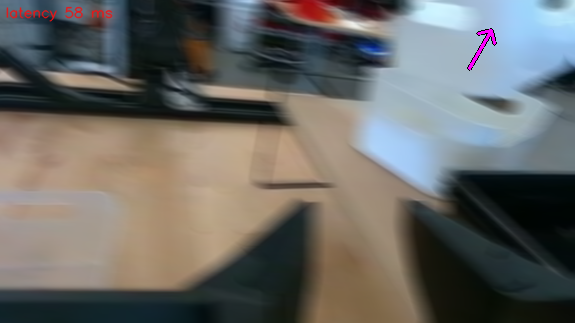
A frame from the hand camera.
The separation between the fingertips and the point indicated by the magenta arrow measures 227 mm.
